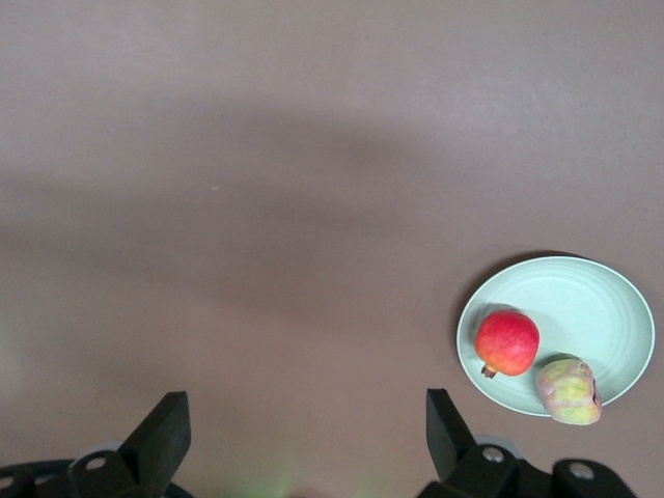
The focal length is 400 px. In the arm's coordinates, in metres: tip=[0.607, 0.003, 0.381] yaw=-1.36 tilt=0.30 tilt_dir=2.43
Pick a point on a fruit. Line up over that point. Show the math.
Fruit: at (508, 336)
Going straight down, the gripper lands at: (393, 213)
Offset right in the picture ≈ 0.143 m
Offset up in the picture ≈ -0.127 m
Picture right, in the arm's axes = (cos(yaw), sin(yaw)) = (cos(-1.36), sin(-1.36)) = (0.209, -0.978)
Picture up, in the arm's axes = (-sin(yaw), cos(yaw)) = (0.978, 0.209)
Move = offset right · picture right + offset up · picture up = 0.143 · (0.209, -0.978) + (-0.127) · (0.978, 0.209) = (-0.094, -0.166) m
Goal = tip + move = (0.607, 0.003) + (-0.094, -0.166) = (0.513, -0.163) m
Length of the move = √((-0.094)² + (-0.166)²) = 0.191 m
Already lined up (within 0.02 m)? 0.191 ≥ 0.02, so no
